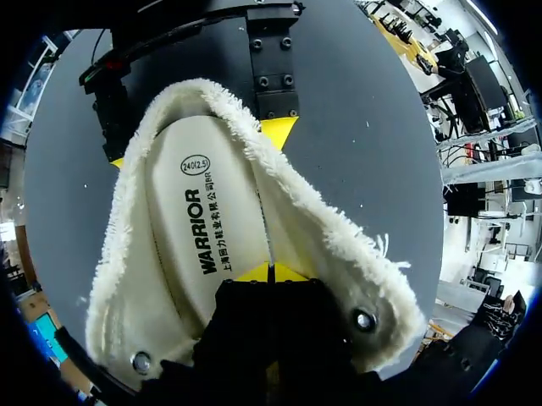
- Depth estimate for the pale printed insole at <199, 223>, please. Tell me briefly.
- The depth is 9.5 cm.
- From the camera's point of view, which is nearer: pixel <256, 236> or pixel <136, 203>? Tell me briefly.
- That's pixel <136, 203>.
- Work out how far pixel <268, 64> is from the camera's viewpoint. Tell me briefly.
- 6.9 cm.
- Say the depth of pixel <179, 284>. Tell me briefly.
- It's roughly 8.7 cm from the lens.
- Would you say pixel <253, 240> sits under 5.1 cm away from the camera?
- no
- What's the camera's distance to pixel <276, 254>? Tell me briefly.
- Its depth is about 10.3 cm.
